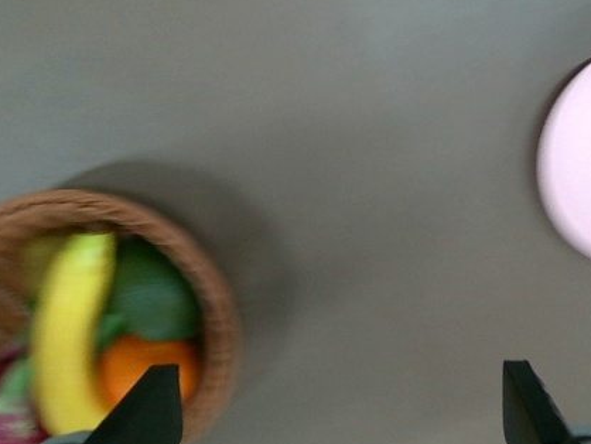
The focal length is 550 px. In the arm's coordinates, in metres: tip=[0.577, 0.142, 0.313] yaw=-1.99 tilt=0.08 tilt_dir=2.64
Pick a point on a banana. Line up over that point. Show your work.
Banana: at (74, 291)
Going straight down, the gripper lands at: (364, 172)
Gap right in the picture ≈ -0.213 m
Gap up in the picture ≈ -0.070 m
Picture right, in the arm's axes = (cos(yaw), sin(yaw)) = (cos(-1.99), sin(-1.99)) = (-0.407, -0.913)
Picture up, in the arm's axes = (-sin(yaw), cos(yaw)) = (0.913, -0.407)
Move = gap right × picture right + gap up × picture up = -0.213 × (-0.407, -0.913) + (-0.070) × (0.913, -0.407) = (0.023, 0.223) m
New position = tip + move = (0.577, 0.142) + (0.023, 0.223) = (0.600, 0.365) m
Length of the move = √(0.023² + 0.223²) = 0.224 m
Lined up already (within 0.02 m)? 0.224 ≥ 0.02, so no
